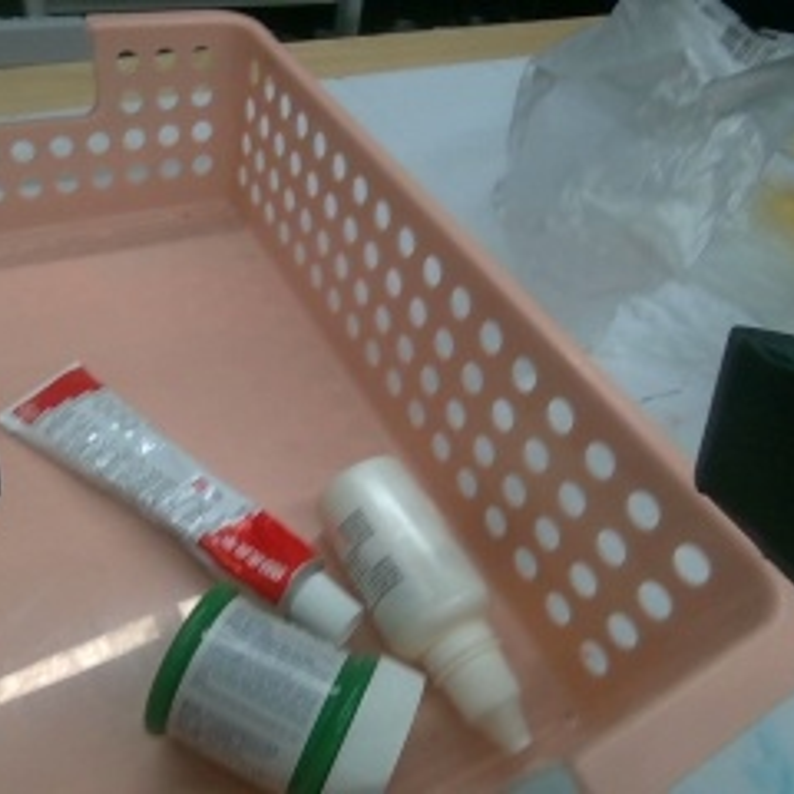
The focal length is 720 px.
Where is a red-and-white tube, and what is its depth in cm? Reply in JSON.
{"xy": [160, 487], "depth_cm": 21.3}
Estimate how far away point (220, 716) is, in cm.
15.2
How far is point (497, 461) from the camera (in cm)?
20.4
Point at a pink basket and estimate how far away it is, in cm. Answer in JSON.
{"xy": [471, 349], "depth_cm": 20.3}
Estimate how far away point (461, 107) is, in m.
0.44
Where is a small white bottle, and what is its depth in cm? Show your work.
Position in the image: (405, 573)
Endpoints: (350, 467), (515, 754)
Size in pixels = √((515 - 350)² + (754 - 467)²) = 331 px
Real size ≈ 8.4 cm
Depth = focal length · real size / size in pixels = 720 · 8.4 / 331 = 18.3 cm
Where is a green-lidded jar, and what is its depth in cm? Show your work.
Position in the image: (282, 693)
Endpoints: (166, 652), (399, 756)
Size in pixels = √((399 - 166)² + (756 - 652)²) = 255 px
Real size ≈ 5.5 cm
Depth = focal length · real size / size in pixels = 720 · 5.5 / 255 = 15.5 cm
